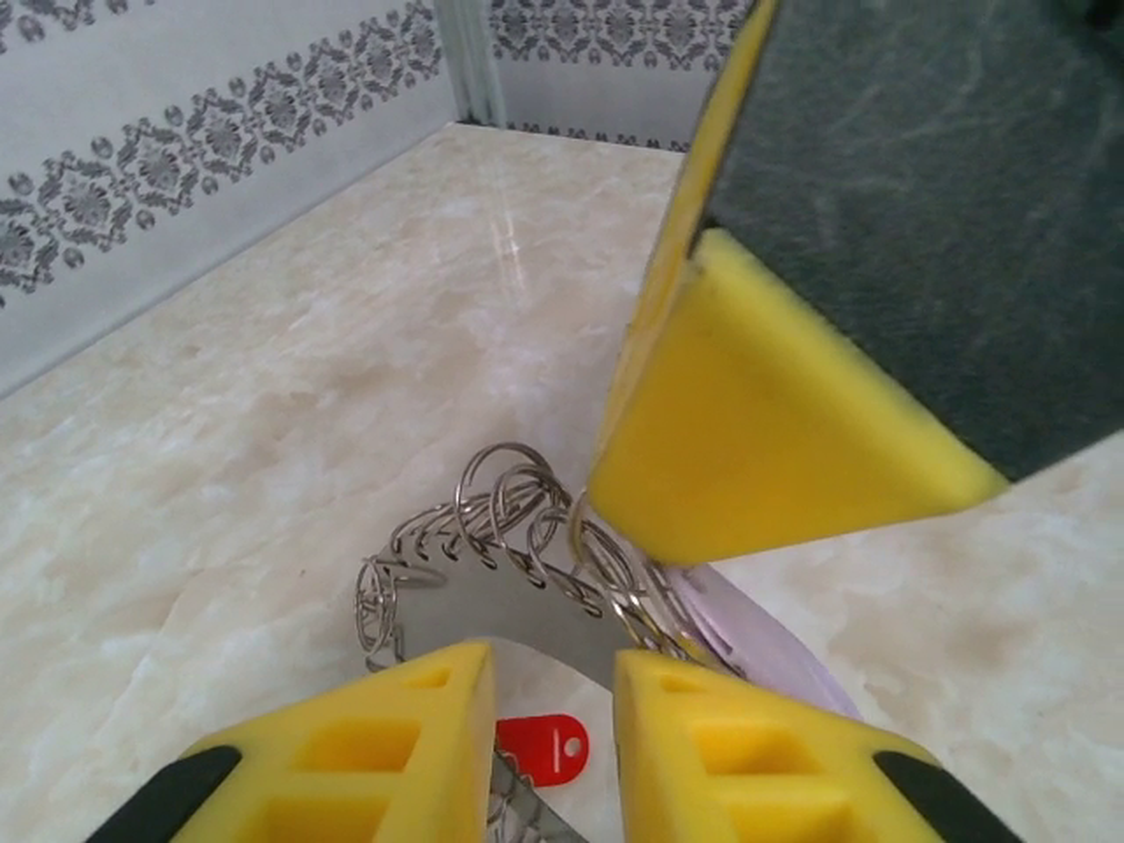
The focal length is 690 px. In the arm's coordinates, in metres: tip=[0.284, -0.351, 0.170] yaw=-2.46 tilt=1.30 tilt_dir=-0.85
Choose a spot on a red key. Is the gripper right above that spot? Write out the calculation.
Red key: pixel (548, 745)
Where the gripper would land: below the image
Offset right in the image ≈ -0.019 m
Offset up in the image ≈ 0.054 m
Image right, in the arm's axes = (cos(yaw), sin(yaw)) = (cos(-2.46), sin(-2.46)) = (-0.777, -0.630)
Image up, in the arm's axes = (-sin(yaw), cos(yaw)) = (0.630, -0.777)
Move = offset right · image right + offset up · image up = -0.019 · (-0.777, -0.630) + 0.054 · (0.630, -0.777) = (0.049, -0.030) m
New position = tip + move = (0.284, -0.351) + (0.049, -0.030) = (0.333, -0.381) m
Length of the move = √(0.049² + (-0.030)²) = 0.057 m
Lined up (within 0.02 m)? 0.057 ≥ 0.02, so no
